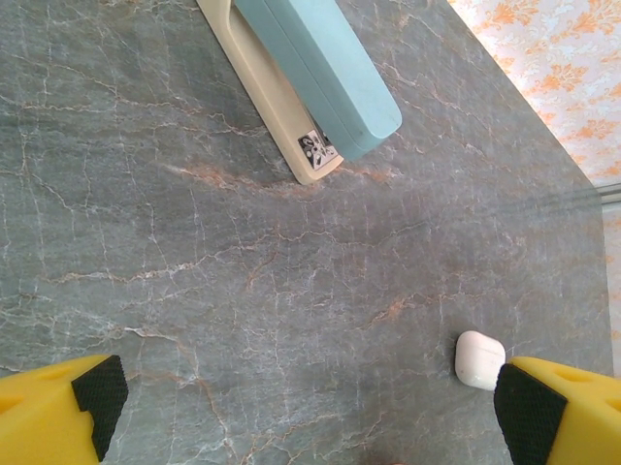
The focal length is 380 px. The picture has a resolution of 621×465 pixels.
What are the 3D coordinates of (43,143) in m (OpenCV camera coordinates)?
(-0.108, -0.037, 0.156)

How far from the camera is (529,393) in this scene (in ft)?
0.269

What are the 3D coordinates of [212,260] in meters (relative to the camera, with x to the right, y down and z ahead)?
(-0.048, 0.014, 0.196)

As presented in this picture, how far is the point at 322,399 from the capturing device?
228 mm

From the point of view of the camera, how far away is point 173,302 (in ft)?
0.592

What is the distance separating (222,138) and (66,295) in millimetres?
109

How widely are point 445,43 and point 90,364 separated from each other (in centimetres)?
43.1

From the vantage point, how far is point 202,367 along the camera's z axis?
0.607 ft

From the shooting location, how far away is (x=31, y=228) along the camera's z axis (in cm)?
14.9

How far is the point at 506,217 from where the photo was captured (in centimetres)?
42.7

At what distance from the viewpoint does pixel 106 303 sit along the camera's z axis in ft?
0.533

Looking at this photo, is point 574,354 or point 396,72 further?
point 574,354

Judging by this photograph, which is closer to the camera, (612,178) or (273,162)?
(273,162)

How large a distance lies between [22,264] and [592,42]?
2.009 ft

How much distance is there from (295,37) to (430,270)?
0.699 ft

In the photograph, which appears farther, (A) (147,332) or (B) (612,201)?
(B) (612,201)

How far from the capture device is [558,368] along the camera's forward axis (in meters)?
0.083
